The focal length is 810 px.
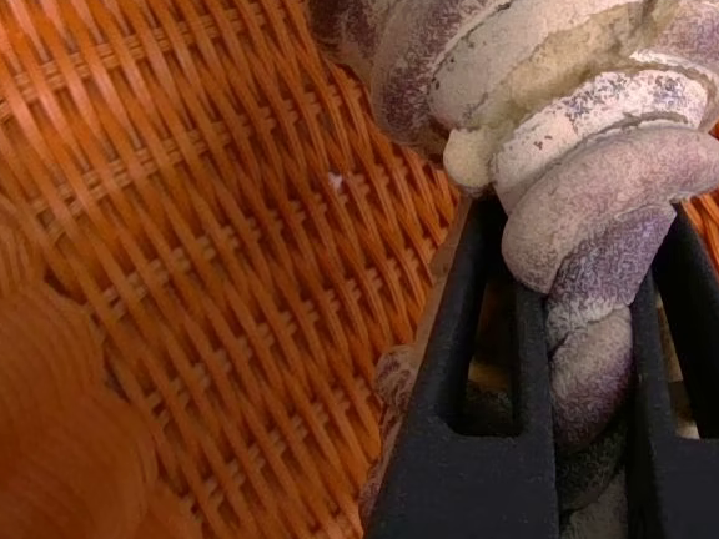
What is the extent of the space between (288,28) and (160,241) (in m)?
0.060

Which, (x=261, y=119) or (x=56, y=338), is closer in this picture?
(x=56, y=338)

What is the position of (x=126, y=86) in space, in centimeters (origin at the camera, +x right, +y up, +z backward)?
(-5.1, 4.1, -18.8)

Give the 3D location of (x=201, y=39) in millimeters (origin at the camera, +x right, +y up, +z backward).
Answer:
(-36, 54, -194)

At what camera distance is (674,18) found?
0.084 meters

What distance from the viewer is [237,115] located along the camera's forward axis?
197 millimetres

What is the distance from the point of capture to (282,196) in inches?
7.85

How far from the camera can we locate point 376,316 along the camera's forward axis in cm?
20.6

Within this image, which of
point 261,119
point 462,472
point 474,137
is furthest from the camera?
point 261,119

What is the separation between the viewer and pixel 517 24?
3.39 inches

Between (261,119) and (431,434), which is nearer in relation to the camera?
(431,434)

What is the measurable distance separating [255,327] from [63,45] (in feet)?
0.245

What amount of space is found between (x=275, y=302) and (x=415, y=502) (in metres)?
0.132

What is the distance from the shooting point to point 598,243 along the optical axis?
0.279 ft

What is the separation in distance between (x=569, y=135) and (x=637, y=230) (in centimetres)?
1.3

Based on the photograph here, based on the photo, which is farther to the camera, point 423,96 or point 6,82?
point 6,82

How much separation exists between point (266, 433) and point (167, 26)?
0.315 feet

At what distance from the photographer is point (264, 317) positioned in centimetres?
19.8

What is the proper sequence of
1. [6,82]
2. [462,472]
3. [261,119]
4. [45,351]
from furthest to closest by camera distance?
1. [261,119]
2. [6,82]
3. [45,351]
4. [462,472]

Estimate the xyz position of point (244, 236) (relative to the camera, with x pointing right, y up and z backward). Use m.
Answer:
(-0.026, 0.008, -0.196)

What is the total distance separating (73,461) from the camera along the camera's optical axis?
14.8 centimetres

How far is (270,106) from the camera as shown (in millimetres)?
199
